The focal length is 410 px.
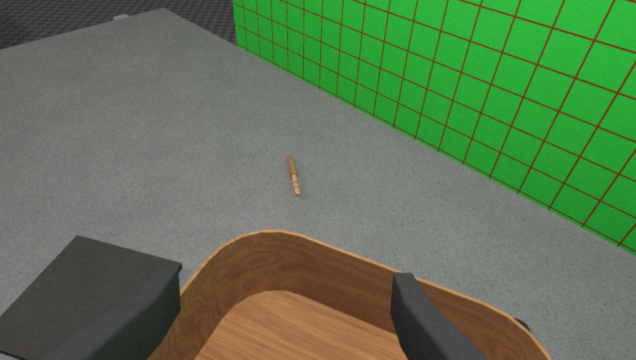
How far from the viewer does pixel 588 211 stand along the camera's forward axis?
581 millimetres

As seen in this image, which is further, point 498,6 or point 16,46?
point 16,46

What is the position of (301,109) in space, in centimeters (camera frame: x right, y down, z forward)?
(-2.3, -9.7, 56.0)

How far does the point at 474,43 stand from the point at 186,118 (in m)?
0.414

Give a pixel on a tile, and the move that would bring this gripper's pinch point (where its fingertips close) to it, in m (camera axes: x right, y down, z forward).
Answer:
(73,295), offset (-0.186, 0.052, 0.180)

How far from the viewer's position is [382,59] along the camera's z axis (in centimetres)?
71.4

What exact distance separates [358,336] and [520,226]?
210 mm

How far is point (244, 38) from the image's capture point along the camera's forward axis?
3.199 feet

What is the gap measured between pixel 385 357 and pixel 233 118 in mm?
353

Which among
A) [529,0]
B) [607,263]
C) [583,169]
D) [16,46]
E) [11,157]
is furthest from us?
[16,46]

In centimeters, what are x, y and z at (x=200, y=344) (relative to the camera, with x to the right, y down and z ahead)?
(-8.7, 12.1, 30.2)

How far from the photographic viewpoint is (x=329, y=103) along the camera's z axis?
57.2 cm

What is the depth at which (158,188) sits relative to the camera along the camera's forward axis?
436 millimetres

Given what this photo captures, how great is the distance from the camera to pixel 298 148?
495mm

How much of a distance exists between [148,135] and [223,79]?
0.159 meters

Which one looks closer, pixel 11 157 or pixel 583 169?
pixel 11 157

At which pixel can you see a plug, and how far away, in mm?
(293, 174), 449 mm

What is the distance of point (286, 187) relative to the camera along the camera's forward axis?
44.3 cm

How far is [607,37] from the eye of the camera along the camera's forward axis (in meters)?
0.471
